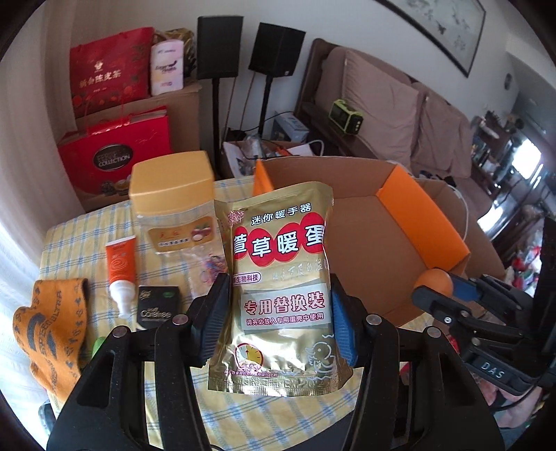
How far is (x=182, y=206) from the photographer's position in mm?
200

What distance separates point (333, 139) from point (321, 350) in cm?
73.5

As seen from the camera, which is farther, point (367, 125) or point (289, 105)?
point (289, 105)

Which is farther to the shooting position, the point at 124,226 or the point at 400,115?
the point at 400,115

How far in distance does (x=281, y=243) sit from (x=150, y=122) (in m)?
0.483

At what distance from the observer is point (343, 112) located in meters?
0.674

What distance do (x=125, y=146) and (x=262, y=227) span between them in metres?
0.499

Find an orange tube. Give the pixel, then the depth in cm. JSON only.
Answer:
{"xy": [120, 267], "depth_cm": 21.3}

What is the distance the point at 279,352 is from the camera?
9.6 centimetres

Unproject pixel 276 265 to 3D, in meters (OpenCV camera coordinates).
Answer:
(0.000, 0.022, 0.115)

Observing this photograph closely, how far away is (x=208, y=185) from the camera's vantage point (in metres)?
0.200

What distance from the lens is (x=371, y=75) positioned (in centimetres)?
72.6

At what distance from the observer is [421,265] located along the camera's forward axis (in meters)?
0.336

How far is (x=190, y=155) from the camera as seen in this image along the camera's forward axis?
214 millimetres

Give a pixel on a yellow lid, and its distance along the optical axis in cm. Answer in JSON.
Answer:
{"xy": [174, 205], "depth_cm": 19.4}

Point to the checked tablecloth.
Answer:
(70, 250)

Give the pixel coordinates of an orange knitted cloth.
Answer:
[52,330]

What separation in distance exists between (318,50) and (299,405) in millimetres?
1196

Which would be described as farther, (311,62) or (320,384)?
(311,62)

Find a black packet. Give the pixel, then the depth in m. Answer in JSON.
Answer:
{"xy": [158, 305], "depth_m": 0.196}

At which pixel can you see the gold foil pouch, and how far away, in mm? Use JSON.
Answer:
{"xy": [278, 284], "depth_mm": 110}

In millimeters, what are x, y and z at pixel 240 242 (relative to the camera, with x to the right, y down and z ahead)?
(-21, 11, 128)

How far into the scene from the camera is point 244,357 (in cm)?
9.8
